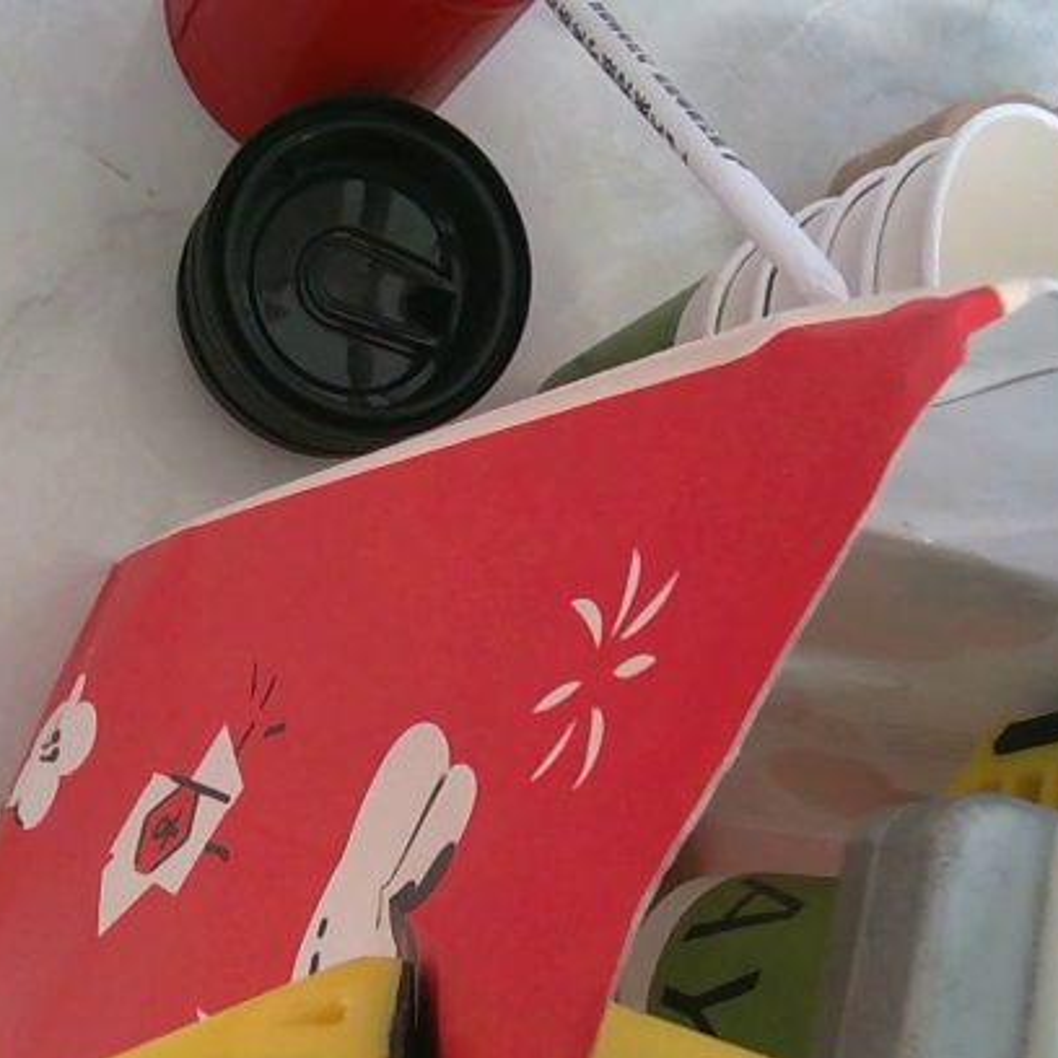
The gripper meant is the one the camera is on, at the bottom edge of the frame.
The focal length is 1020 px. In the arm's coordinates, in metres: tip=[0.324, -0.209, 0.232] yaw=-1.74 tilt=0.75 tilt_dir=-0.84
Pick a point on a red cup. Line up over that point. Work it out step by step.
Red cup: at (328, 40)
Where the gripper would land: (191, 906)
Gap right in the image ≈ 0.055 m
Gap up in the image ≈ 0.205 m
Image right, in the arm's axes = (cos(yaw), sin(yaw)) = (cos(-1.74), sin(-1.74)) = (-0.168, -0.986)
Image up, in the arm's axes = (-sin(yaw), cos(yaw)) = (0.986, -0.168)
Move = gap right × image right + gap up × image up = 0.055 × (-0.168, -0.986) + 0.205 × (0.986, -0.168) = (0.193, -0.089) m
Target = tip + move = (0.324, -0.209) + (0.193, -0.089) = (0.517, -0.298) m
Length of the move = √(0.193² + (-0.089)²) = 0.213 m
Lined up already (within 0.02 m)? 0.213 ≥ 0.02, so no
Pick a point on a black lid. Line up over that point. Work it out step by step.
Black lid: at (353, 270)
Where the gripper would land: (191, 906)
Gap right in the image ≈ 0.073 m
Gap up in the image ≈ 0.155 m
Image right, in the arm's axes = (cos(yaw), sin(yaw)) = (cos(-1.74), sin(-1.74)) = (-0.168, -0.986)
Image up, in the arm's axes = (-sin(yaw), cos(yaw)) = (0.986, -0.168)
Move = gap right × image right + gap up × image up = 0.073 × (-0.168, -0.986) + 0.155 × (0.986, -0.168) = (0.141, -0.098) m
Target = tip + move = (0.324, -0.209) + (0.141, -0.098) = (0.465, -0.307) m
Length of the move = √(0.141² + (-0.098)²) = 0.172 m
Lined up already (within 0.02 m)? 0.172 ≥ 0.02, so no
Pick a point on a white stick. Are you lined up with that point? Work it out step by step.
White stick: at (691, 133)
Where the gripper would land: (191, 906)
Gap right in the image ≈ 0.073 m
Gap up in the image ≈ 0.126 m
Image right, in the arm's axes = (cos(yaw), sin(yaw)) = (cos(-1.74), sin(-1.74)) = (-0.168, -0.986)
Image up, in the arm's axes = (-sin(yaw), cos(yaw)) = (0.986, -0.168)
Move = gap right × image right + gap up × image up = 0.073 × (-0.168, -0.986) + 0.126 × (0.986, -0.168) = (0.112, -0.093) m
Target = tip + move = (0.324, -0.209) + (0.112, -0.093) = (0.436, -0.302) m
Length of the move = √(0.112² + (-0.093)²) = 0.146 m
Lined up (within 0.02 m)? 0.146 ≥ 0.02, so no
